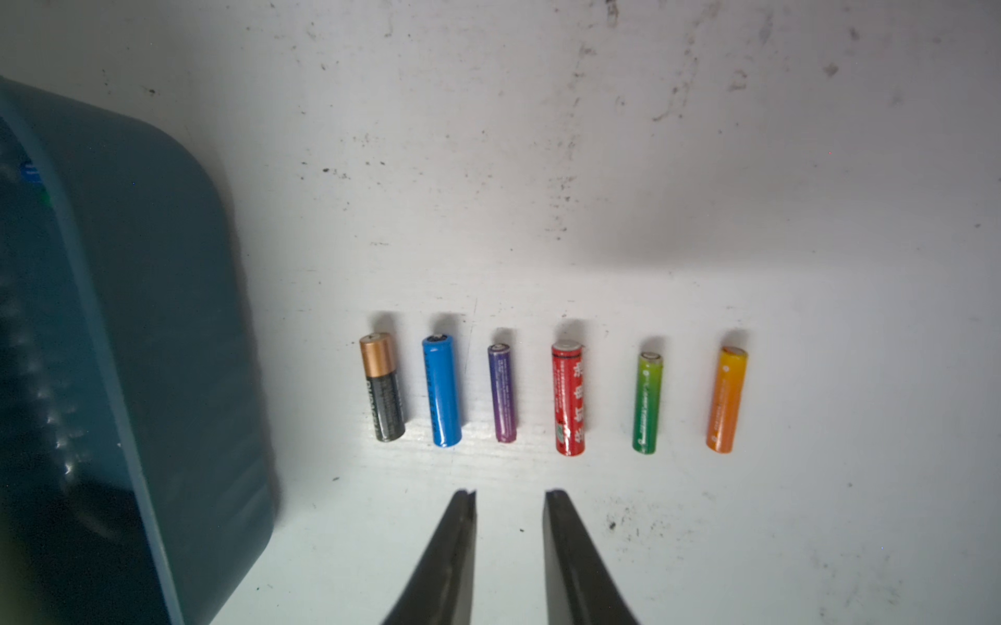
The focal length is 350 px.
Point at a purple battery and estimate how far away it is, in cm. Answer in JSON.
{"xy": [498, 352], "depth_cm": 15.5}
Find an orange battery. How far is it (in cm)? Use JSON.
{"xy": [731, 367], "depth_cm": 14.5}
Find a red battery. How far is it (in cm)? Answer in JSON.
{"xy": [568, 365], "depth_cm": 14.8}
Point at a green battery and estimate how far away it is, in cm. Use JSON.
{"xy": [651, 363], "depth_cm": 14.8}
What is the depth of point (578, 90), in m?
0.13
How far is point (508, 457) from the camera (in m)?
0.18
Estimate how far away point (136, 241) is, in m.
0.12
